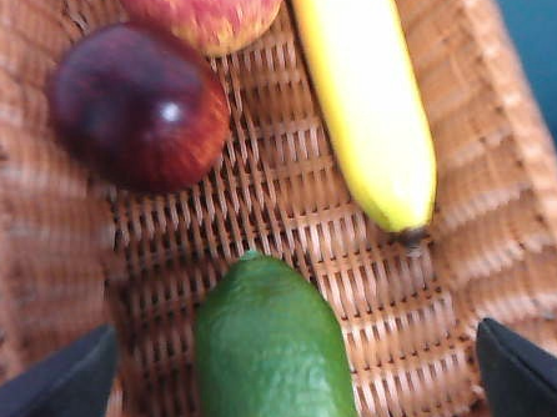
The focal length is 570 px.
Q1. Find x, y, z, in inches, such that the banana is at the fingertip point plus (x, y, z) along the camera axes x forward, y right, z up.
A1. (3.9, 1.0, 3.3)

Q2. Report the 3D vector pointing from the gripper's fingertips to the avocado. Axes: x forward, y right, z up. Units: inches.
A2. (2.0, -0.3, -1.0)

